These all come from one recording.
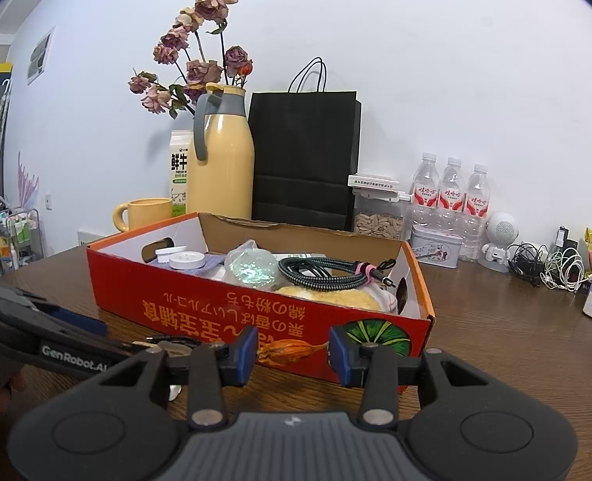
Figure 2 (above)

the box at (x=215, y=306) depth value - 21.1 cm
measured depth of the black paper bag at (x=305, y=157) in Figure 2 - 60.5 cm
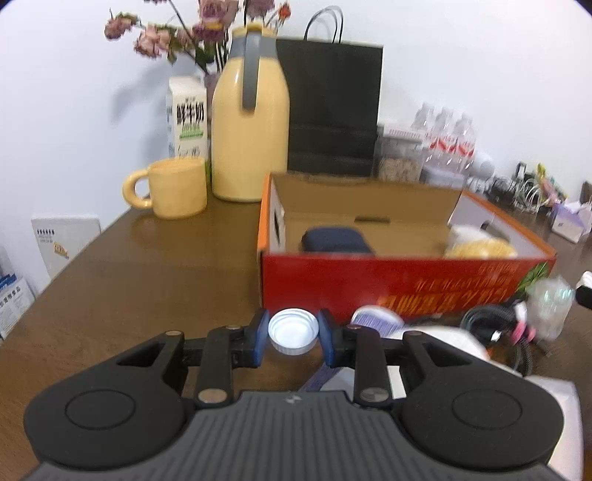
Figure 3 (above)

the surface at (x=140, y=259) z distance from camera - 29.0 cm
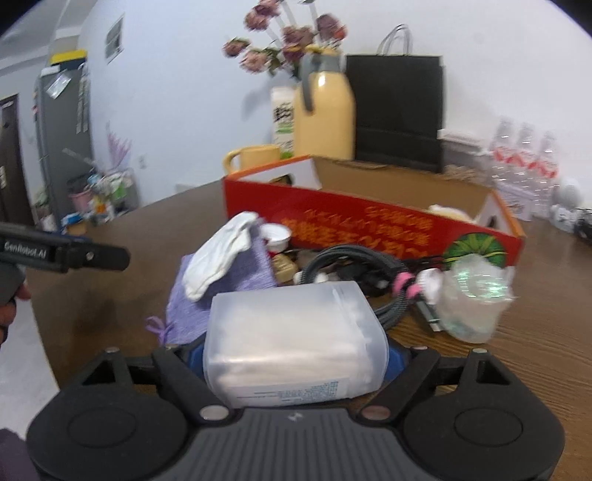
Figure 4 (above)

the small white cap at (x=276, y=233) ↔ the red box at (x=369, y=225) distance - 9.4 cm
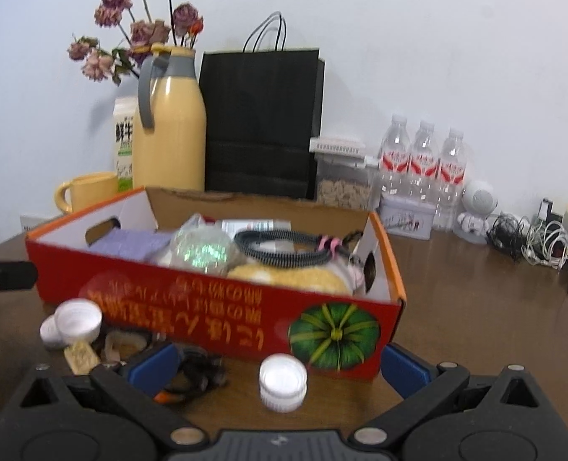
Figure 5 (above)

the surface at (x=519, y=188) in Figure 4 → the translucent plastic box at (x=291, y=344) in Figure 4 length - 62.4 cm
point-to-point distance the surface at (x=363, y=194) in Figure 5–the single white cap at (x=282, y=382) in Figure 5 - 44.2 cm
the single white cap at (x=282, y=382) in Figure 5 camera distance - 17.1 cm
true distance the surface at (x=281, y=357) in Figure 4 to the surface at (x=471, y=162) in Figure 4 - 59.7 cm
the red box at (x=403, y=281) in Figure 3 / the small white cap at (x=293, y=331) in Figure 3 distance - 10.7 cm
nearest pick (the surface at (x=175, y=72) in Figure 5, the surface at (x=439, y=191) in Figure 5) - the surface at (x=175, y=72) in Figure 5
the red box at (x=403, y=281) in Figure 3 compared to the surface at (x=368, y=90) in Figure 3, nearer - the red box at (x=403, y=281) in Figure 3
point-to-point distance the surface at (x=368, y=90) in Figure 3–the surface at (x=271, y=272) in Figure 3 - 49.5 cm
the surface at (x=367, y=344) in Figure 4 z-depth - 10.6 cm
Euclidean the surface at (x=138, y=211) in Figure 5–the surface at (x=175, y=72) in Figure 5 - 26.0 cm
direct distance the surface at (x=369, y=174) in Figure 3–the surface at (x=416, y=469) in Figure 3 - 60.0 cm
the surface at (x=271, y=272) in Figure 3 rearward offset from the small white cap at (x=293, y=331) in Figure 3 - 5.6 cm
